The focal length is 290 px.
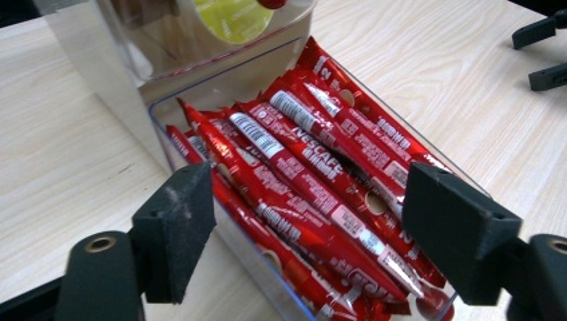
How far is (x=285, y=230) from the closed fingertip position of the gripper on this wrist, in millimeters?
32

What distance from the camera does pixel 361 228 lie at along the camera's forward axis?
5.78 inches

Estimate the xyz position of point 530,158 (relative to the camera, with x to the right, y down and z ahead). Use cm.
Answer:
(22.5, -0.2, 26.3)

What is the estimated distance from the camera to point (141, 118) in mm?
162

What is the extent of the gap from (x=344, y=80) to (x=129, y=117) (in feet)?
0.467

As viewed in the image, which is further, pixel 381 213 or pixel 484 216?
pixel 381 213

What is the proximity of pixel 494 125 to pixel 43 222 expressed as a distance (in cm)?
39.0

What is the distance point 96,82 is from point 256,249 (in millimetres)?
170

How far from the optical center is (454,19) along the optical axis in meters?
0.404

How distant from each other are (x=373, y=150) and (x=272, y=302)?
111 mm

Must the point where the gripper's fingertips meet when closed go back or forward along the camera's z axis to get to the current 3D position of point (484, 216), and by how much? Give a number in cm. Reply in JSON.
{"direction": "back", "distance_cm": 4.7}

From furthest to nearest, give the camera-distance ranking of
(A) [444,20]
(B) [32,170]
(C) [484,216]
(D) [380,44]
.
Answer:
(A) [444,20] → (D) [380,44] → (B) [32,170] → (C) [484,216]

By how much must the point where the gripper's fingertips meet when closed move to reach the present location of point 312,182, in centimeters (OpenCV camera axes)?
(0.6, 0.4, 4.2)

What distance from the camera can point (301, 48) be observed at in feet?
0.692

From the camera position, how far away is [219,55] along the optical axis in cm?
14.7

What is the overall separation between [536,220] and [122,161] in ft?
1.080

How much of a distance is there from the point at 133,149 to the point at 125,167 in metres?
0.018

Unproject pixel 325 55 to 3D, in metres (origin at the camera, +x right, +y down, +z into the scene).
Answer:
(0.028, -0.071, 0.196)

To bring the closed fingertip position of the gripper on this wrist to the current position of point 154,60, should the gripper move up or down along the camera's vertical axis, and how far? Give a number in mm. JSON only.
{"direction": "up", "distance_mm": 53}

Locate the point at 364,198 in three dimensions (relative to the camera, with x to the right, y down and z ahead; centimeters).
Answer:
(4.3, 2.0, 15.6)

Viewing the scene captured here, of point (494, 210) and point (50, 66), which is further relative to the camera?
point (50, 66)

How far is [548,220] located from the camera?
22.7 cm

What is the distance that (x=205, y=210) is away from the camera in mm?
90

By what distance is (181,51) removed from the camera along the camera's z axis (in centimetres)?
13.6

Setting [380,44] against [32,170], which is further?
[380,44]

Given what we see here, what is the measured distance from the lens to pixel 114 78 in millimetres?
153

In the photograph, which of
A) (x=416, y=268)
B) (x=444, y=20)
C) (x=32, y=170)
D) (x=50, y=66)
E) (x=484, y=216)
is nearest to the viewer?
(x=484, y=216)
